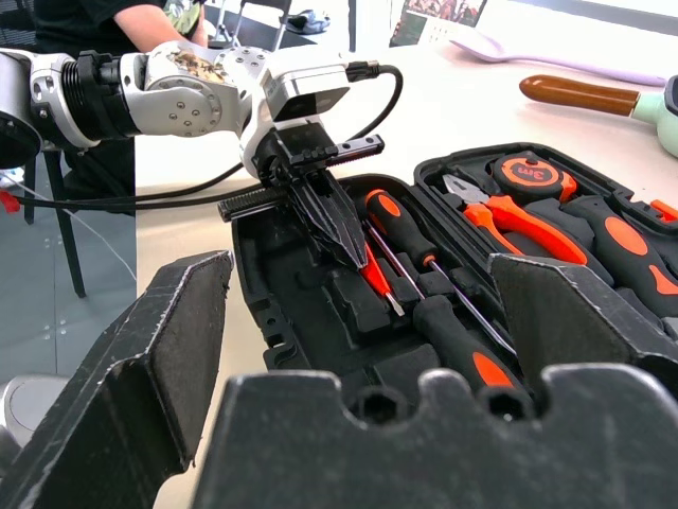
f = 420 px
| sensor-to-point at (421, 309) distance | 24 cm |
| depth of the point at (533, 171) | 35 cm |
| the point at (211, 233) distance from viewpoint | 33 cm |
| the point at (191, 52)–the point at (393, 210) distance | 18 cm |
| farthest of the point at (74, 124) and the point at (423, 112) | The point at (423, 112) |
| depth reading for the point at (191, 52) | 30 cm |
